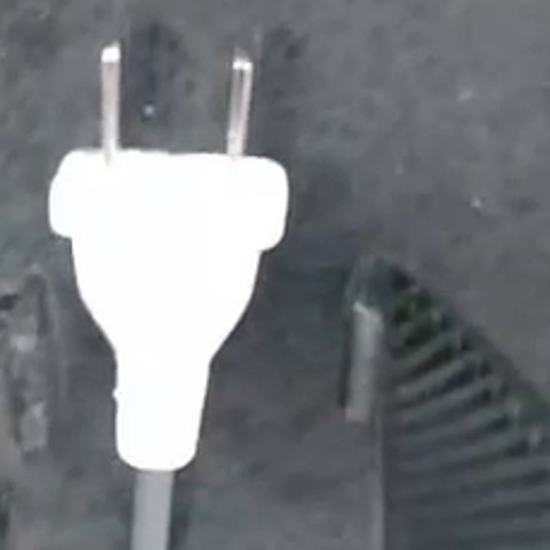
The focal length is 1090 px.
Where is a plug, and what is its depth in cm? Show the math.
Location: (171, 231)
Edge pixels: (48, 206), (252, 285)
Size in pixels = √((252 − 48)² + (285 − 206)²) = 219 px
Physical size ≈ 2.3 cm
Distance = focal length × physical size ÷ size in pixels = 1090 × 2.3 ÷ 219 = 11.4 cm
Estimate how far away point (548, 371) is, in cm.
13.0
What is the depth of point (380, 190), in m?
0.12
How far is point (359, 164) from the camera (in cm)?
11.8
